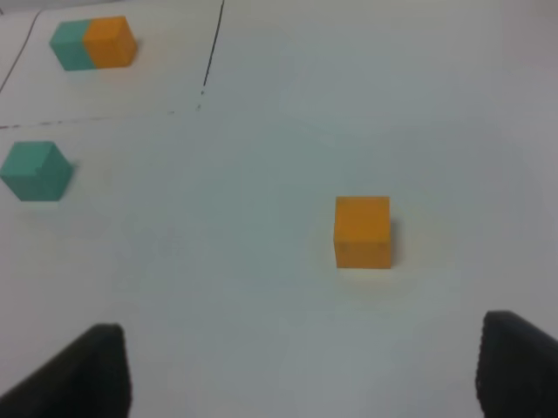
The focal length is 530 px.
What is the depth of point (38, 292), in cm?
42.6
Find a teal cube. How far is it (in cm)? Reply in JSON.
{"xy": [35, 171], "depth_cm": 46.6}
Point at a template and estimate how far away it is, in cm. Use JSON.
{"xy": [91, 44], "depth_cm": 58.6}
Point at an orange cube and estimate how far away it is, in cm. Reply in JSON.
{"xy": [364, 230], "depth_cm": 37.8}
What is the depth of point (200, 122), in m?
0.529
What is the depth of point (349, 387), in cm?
34.5
